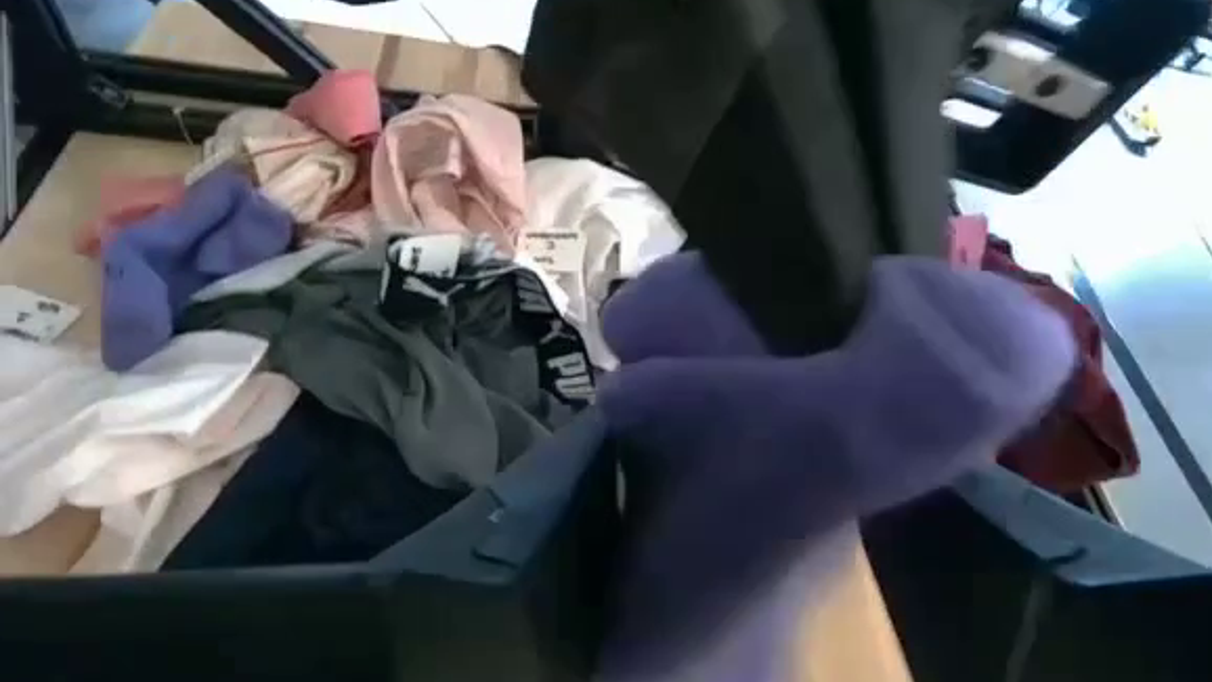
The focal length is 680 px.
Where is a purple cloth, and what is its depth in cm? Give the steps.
Position in the image: (206, 238)
Edges: (104, 317), (259, 195)
Span in the image = sqrt((259 - 104)**2 + (317 - 195)**2) = 197 px
Actual span ~ 11.7 cm
Distance = focal length * actual span / span in the image = 680 * 11.7 / 197 = 40.4 cm
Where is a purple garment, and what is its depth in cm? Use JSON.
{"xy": [776, 445], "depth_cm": 7.4}
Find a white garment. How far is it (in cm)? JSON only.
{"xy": [583, 198], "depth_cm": 53.5}
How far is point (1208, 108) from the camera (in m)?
3.199
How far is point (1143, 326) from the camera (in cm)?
209.8
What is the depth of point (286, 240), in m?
0.424
